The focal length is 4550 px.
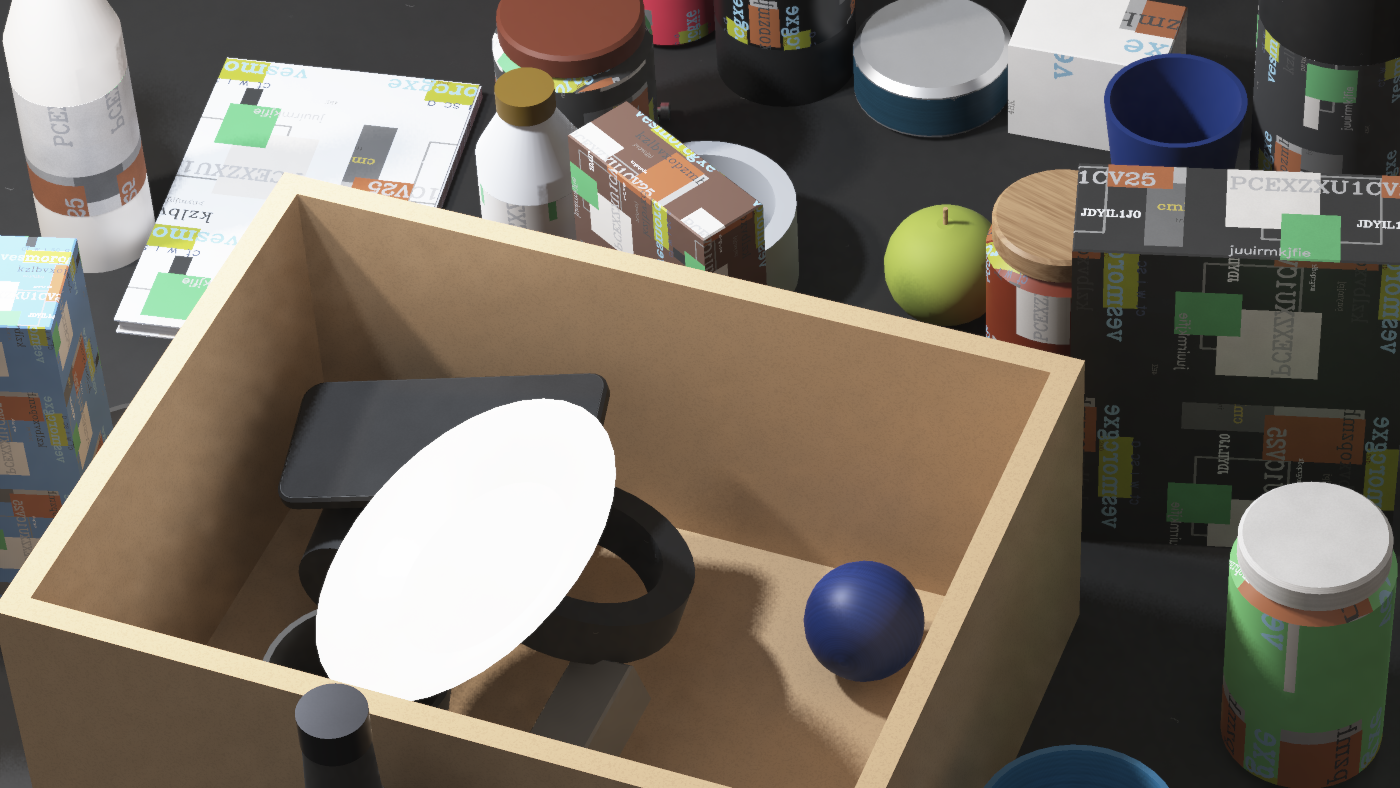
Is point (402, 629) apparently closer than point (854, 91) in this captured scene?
Yes

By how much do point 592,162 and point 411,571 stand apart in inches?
8.79

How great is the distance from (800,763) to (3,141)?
2.048ft

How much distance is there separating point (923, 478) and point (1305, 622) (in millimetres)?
213

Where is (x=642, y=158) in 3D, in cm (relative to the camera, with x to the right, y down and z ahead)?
(-2.7, -11.2, 216.4)

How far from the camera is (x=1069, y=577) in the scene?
7.005ft

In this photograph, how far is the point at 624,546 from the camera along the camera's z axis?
214.4 centimetres

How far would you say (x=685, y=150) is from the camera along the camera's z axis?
7.107ft

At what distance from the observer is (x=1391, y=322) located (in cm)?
208.6

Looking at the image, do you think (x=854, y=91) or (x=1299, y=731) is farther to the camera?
(x=854, y=91)

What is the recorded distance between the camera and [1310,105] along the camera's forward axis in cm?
224.0

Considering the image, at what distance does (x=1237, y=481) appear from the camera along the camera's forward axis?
7.121 feet

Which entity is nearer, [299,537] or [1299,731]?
[1299,731]

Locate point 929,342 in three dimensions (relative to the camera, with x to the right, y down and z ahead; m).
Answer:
(0.104, -0.023, 2.070)

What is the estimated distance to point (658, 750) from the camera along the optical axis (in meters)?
2.124

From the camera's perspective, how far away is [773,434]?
7.059ft

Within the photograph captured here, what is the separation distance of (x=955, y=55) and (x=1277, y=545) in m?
0.486

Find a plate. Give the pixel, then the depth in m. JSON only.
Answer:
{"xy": [466, 549], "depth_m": 2.078}

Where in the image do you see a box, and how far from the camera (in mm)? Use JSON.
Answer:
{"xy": [1232, 343], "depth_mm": 2107}
